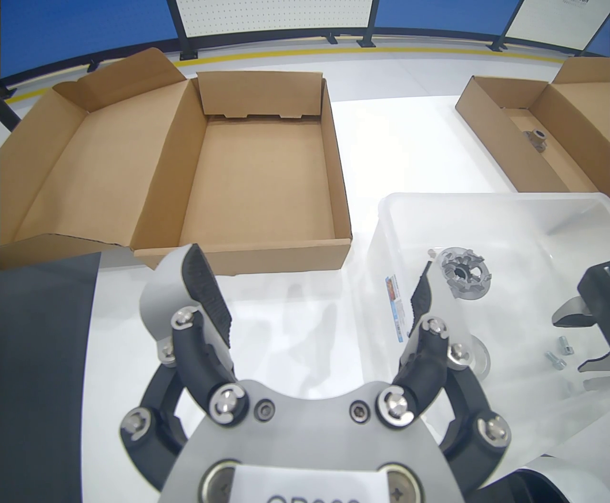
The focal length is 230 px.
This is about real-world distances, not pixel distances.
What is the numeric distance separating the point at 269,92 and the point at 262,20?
4.971 feet

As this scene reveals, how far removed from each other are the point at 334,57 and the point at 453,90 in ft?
2.564

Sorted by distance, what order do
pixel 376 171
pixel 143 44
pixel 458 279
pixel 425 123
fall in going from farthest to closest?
pixel 143 44, pixel 425 123, pixel 376 171, pixel 458 279

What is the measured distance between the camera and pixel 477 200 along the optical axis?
0.224 m

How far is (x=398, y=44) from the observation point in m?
1.548

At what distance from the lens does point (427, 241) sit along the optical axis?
0.979 feet

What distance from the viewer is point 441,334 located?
82mm

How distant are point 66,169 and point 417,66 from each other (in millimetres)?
1930

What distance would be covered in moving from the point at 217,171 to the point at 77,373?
0.309 metres

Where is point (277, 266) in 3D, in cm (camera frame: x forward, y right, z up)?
(26.2, -2.4, -1.5)

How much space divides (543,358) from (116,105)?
0.710 metres

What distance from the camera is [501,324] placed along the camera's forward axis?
0.853 ft

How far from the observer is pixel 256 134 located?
1.282ft

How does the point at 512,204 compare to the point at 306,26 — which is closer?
the point at 512,204

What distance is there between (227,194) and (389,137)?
0.297 m

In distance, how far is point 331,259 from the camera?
25.5cm

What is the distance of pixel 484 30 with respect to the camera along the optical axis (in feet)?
5.164

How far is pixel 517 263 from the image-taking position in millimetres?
295

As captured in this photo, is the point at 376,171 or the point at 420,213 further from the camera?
the point at 376,171

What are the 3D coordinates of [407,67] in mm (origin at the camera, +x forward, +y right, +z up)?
(1413, 705, 1203)

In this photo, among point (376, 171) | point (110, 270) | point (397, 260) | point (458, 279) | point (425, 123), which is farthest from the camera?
point (425, 123)

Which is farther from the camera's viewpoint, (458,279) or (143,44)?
(143,44)

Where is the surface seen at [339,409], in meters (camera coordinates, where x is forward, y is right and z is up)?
(0.060, 0.011, -0.042)
